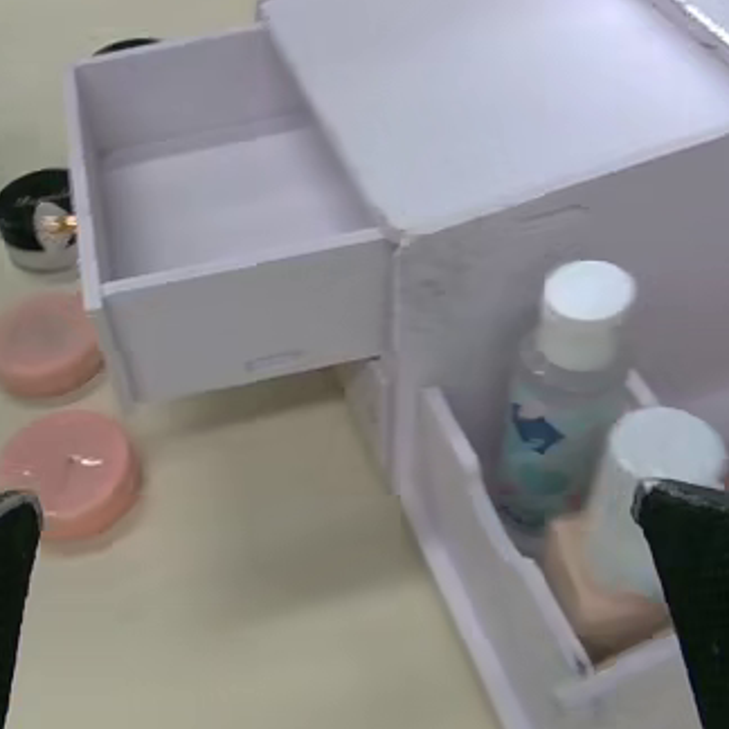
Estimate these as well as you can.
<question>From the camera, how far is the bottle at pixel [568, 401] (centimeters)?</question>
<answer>about 23.4 cm</answer>
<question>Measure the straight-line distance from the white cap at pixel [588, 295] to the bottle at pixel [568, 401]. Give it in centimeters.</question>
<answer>about 3.0 cm</answer>
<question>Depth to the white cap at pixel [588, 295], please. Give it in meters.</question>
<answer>about 0.219 m</answer>
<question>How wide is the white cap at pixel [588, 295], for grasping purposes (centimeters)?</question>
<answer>about 1.9 cm</answer>
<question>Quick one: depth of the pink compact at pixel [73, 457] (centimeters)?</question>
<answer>about 34.1 cm</answer>
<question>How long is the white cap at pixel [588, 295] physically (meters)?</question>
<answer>about 0.028 m</answer>
